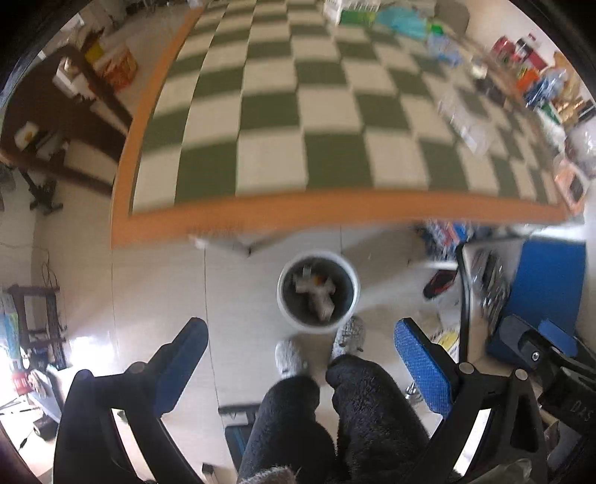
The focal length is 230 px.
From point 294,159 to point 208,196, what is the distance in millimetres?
96

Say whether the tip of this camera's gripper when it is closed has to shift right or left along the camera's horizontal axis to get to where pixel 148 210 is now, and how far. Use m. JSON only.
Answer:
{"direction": "left", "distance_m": 0.166}

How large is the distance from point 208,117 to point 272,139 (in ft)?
0.304

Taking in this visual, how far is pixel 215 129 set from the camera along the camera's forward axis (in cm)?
22.6

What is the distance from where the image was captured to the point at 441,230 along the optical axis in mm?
777

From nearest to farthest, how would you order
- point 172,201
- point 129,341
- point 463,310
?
point 172,201
point 463,310
point 129,341

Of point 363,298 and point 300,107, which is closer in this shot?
point 300,107

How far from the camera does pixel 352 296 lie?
69.4 cm

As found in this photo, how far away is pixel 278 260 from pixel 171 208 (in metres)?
0.740

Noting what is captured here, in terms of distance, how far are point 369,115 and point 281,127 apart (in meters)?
0.113

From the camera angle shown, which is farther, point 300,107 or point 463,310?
point 463,310

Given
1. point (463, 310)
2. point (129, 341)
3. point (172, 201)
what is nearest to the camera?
point (172, 201)

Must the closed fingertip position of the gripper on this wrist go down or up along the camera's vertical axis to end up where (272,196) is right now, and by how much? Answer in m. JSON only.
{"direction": "up", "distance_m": 0.090}

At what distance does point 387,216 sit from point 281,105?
0.596ft

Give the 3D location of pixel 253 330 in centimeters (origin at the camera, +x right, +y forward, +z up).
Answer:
(-19.2, 89.2, -31.5)

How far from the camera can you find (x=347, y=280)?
27.93 inches

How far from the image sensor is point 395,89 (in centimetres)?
25.2

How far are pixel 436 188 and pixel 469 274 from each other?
46.1 cm

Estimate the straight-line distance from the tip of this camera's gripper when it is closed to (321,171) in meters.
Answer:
0.152

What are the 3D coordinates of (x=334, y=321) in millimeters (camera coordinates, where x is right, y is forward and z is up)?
(104, 674, -209)

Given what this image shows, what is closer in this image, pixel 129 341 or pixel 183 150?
pixel 183 150

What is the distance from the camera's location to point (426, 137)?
24.0 cm

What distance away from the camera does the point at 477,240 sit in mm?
574

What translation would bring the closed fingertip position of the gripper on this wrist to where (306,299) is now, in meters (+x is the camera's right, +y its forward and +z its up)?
(0.024, 0.668, -0.128)

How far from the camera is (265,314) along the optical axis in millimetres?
906

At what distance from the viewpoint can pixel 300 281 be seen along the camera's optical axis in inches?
31.37

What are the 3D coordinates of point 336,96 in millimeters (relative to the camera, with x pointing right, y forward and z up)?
(46, 242, 202)
